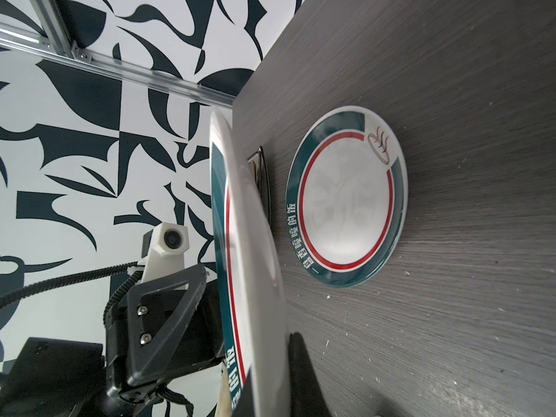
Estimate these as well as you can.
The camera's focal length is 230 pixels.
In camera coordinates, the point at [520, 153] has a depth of 15.8 centimetres.
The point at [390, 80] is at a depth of 24.9 centimetres.
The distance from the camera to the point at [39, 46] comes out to 53.2 centimetres.
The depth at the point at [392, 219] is 22.2 centimetres.
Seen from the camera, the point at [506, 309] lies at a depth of 15.9 centimetres.
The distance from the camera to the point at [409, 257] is 22.1 centimetres.
